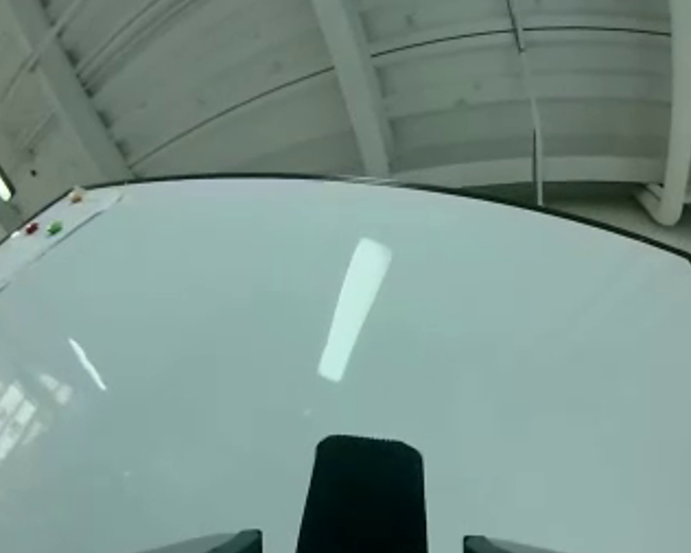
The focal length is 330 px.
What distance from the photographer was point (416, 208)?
420 millimetres

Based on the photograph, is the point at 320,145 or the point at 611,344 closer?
the point at 611,344

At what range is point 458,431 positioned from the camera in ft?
0.563

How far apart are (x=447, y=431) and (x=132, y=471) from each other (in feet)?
0.622

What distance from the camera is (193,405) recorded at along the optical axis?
0.190 meters

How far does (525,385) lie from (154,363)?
0.875 ft

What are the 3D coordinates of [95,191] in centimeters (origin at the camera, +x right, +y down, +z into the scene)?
(-50.9, -20.1, 61.1)

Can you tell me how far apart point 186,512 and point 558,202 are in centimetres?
167.1

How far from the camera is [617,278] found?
30.8 centimetres

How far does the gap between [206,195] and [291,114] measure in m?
1.357

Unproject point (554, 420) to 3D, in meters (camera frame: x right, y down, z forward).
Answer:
(0.134, 0.086, 0.174)

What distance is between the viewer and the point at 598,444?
15.8cm

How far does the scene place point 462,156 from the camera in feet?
4.972

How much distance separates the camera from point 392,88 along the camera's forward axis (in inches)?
57.82

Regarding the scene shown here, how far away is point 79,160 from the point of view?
7.047 ft

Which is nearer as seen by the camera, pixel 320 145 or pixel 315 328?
pixel 315 328

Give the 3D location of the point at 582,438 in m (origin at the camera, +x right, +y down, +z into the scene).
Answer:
(0.151, 0.094, 0.162)

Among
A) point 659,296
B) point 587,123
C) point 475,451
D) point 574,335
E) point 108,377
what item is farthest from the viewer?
point 587,123

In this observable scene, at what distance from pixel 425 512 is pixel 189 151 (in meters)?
2.222

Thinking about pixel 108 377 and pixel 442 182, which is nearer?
pixel 108 377

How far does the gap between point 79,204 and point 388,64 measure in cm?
134.2

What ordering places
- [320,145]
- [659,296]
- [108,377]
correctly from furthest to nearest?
[320,145] → [659,296] → [108,377]

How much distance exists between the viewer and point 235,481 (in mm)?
148
